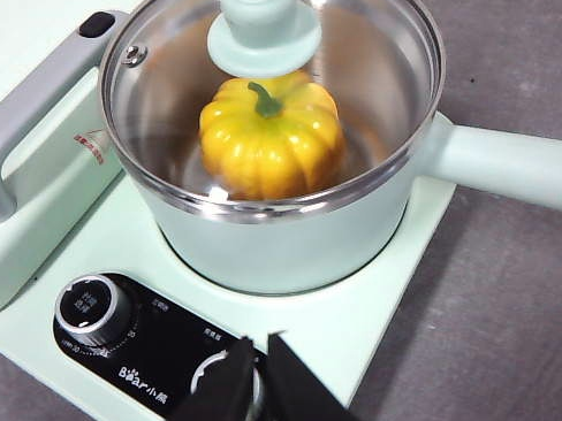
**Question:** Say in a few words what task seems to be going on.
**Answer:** Operating a cooker's control knob

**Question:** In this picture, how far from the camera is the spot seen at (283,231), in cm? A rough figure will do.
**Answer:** Maybe 22 cm.

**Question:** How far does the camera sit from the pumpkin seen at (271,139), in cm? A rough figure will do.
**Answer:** About 27 cm from the camera.

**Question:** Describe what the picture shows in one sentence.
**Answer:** A yellow pumpkin sits inside a pale green pot with a glass lid on a small cooker, while a dark gripper reaches toward one of the knobs on its black control panel.

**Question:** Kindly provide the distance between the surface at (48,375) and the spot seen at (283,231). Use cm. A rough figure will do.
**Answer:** Roughly 15 cm in a straight line.

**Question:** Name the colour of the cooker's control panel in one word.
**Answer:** Black

